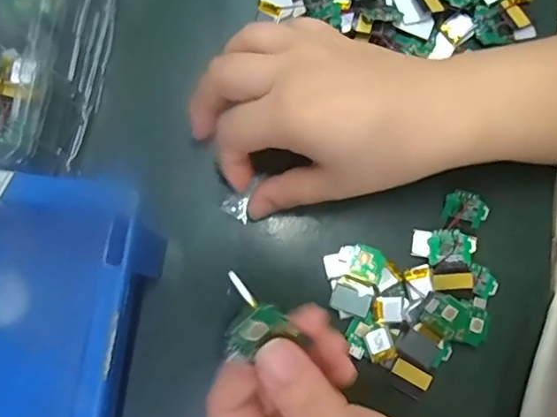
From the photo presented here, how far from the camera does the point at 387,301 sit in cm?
29.1

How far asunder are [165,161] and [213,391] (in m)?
0.185

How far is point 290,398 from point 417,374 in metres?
0.119

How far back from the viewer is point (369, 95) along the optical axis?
25.3cm

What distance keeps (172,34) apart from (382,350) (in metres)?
0.257

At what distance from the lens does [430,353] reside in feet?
0.926

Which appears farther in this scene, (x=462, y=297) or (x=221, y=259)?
(x=221, y=259)

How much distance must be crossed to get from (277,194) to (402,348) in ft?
0.348

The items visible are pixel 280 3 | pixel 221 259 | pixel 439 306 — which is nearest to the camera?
pixel 439 306

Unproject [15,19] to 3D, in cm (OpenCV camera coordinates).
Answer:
(-13.7, -9.9, 27.3)

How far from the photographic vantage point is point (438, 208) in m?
0.307

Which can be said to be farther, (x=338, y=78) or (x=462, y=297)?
(x=462, y=297)

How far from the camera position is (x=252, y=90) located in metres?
0.267

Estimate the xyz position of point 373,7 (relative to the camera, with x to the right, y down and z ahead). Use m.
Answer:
(0.057, -0.120, 0.314)

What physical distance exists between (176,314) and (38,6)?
191mm

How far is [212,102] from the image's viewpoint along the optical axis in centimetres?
28.7

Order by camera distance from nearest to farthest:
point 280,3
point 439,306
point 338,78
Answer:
point 338,78 → point 439,306 → point 280,3

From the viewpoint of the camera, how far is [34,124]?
0.260 m

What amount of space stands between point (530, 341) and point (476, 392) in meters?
0.043

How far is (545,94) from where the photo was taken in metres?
0.259

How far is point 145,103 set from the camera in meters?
0.359

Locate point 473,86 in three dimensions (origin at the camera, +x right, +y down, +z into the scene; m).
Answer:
(0.096, -0.061, 0.261)

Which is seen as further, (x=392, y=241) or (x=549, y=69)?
(x=392, y=241)
